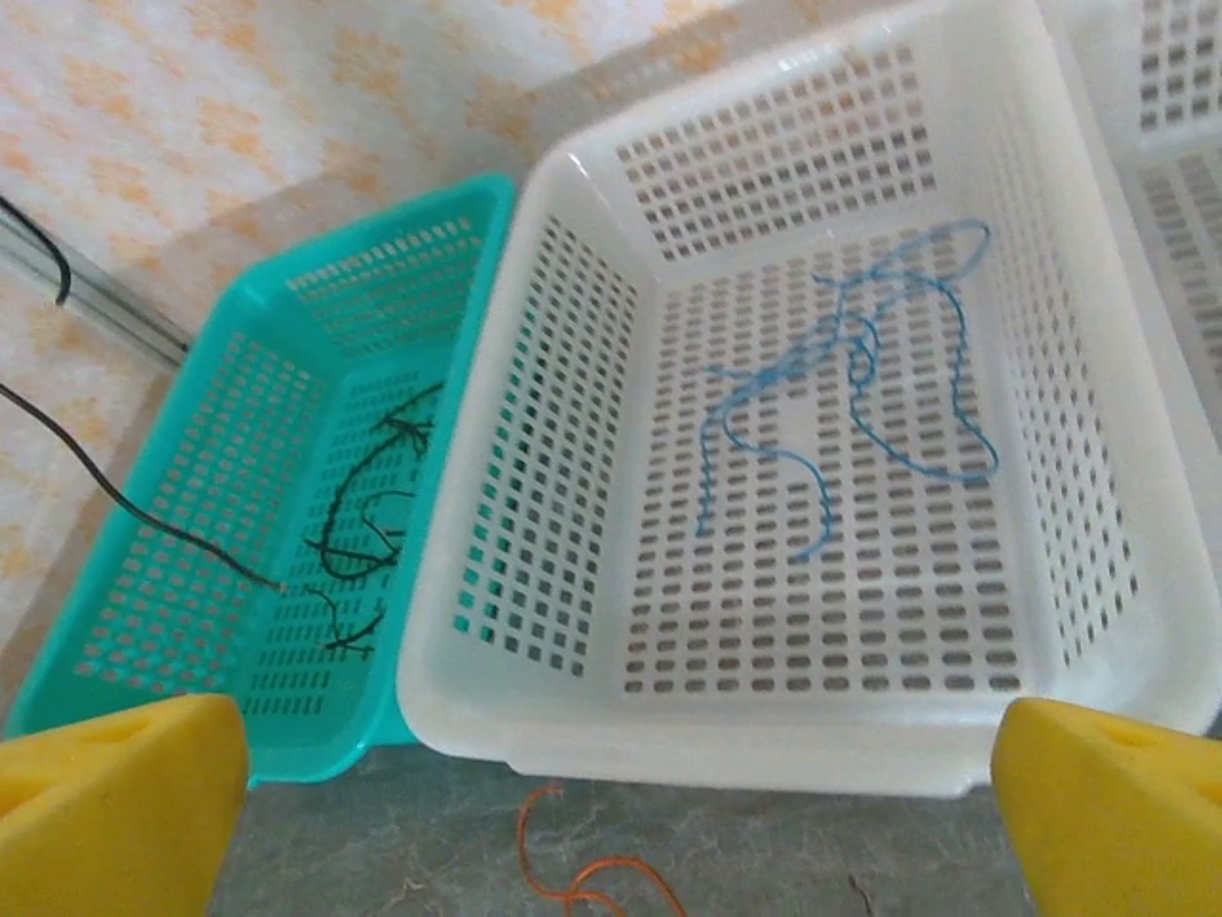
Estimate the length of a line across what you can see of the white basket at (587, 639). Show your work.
Real size: about 26.5 cm
Opposite edges: (433, 530), (1147, 342)
Size in pixels = sqrt((1147 - 433)^2 + (530 - 342)^2) = 738 px
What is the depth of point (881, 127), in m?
0.391
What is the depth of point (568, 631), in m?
0.351
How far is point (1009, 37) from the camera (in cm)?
31.9
